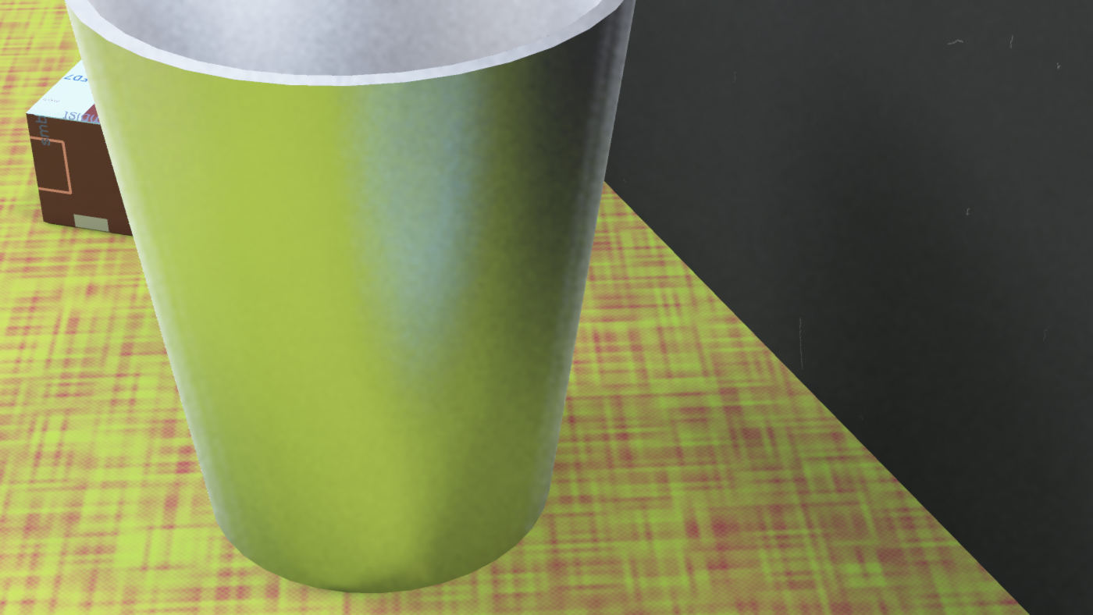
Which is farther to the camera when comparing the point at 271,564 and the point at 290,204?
the point at 271,564

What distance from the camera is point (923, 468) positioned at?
0.344 meters

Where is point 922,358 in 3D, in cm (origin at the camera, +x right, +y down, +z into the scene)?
(6.6, 0.9, 33.6)

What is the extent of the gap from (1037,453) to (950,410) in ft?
0.078

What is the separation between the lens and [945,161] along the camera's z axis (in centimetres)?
31.5

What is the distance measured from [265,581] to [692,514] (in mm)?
76

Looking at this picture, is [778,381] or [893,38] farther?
[778,381]

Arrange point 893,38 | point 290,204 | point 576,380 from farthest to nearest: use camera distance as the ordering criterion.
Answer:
point 576,380
point 893,38
point 290,204

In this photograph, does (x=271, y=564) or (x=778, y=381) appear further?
(x=778, y=381)

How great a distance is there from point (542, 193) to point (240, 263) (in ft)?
0.150

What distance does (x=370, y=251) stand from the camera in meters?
0.278

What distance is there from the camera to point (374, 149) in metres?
0.266

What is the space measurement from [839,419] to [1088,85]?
10.8 centimetres

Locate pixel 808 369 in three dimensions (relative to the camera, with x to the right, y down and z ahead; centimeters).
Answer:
(5.1, 1.2, 37.5)

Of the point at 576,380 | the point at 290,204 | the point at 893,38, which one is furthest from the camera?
the point at 576,380

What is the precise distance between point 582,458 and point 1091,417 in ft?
0.328

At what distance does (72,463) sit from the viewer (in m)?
0.356

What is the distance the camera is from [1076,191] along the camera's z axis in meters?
0.286

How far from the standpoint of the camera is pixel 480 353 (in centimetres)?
29.8

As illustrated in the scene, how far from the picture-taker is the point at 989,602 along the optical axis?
0.326 metres

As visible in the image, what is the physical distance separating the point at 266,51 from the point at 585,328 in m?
0.093

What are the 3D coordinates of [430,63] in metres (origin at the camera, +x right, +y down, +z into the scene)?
(-0.021, -0.044, 0.345)

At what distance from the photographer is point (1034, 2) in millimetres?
284
